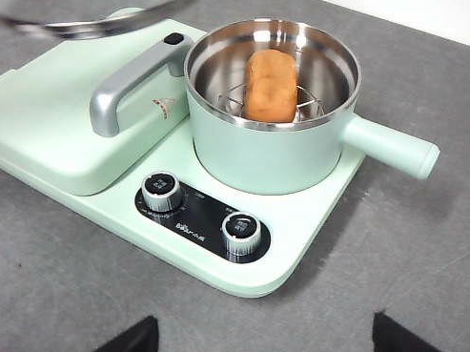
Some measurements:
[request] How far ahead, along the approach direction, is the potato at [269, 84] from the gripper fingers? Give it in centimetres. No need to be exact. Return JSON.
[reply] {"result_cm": 29}
